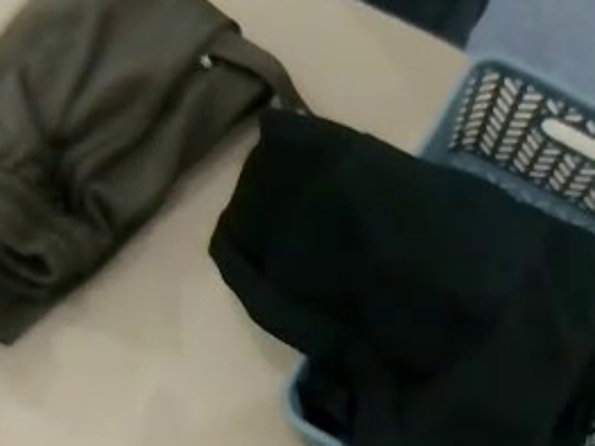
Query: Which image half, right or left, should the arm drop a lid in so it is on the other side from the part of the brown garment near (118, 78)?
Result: right
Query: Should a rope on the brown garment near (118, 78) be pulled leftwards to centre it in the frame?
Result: no
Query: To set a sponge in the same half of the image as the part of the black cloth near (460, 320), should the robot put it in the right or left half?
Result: right
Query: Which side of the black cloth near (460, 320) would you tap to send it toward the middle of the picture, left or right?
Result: right
